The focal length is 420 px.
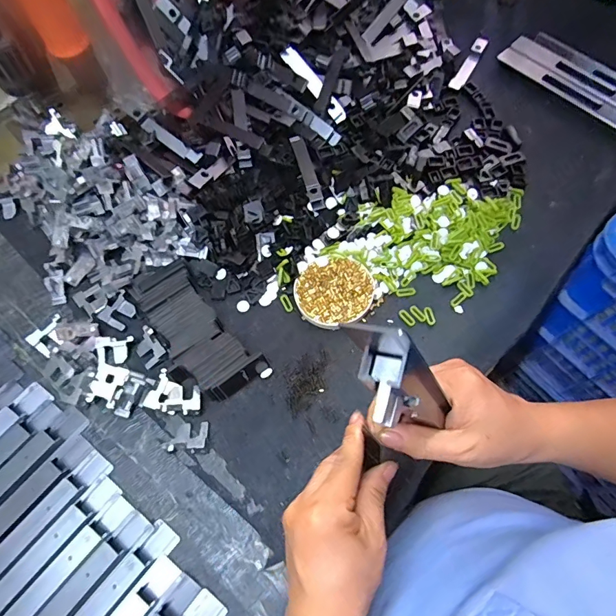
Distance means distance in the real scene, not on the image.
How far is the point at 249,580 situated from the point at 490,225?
1.295ft

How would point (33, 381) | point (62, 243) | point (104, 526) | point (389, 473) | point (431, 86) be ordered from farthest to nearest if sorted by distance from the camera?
point (431, 86)
point (62, 243)
point (33, 381)
point (104, 526)
point (389, 473)

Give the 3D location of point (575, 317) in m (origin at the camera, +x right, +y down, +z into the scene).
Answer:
(0.311, 0.012, 0.481)

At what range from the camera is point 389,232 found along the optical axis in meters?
0.43

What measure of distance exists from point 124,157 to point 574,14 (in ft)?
2.11

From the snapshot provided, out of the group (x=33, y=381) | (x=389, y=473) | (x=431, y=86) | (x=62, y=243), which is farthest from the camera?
(x=431, y=86)

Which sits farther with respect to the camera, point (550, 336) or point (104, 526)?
point (550, 336)

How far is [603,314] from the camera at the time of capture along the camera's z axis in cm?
45.3

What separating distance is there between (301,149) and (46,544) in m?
0.43

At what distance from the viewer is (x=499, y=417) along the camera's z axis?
25.4cm

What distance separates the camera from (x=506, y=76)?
1.760ft

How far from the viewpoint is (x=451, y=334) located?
1.313 ft

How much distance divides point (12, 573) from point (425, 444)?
329 mm

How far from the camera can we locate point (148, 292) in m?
0.41

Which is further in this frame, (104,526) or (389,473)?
(104,526)

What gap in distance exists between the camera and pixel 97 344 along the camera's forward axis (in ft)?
1.33

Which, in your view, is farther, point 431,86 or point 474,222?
point 431,86

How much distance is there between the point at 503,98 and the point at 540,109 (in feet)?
0.15

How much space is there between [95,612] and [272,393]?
0.689ft

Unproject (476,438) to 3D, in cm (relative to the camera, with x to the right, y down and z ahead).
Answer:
(10.4, 8.1, 25.3)

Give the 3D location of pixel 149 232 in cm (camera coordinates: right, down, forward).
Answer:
(-15.9, -7.4, 44.1)

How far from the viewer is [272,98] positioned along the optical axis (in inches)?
19.65

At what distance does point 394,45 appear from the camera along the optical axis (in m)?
0.52
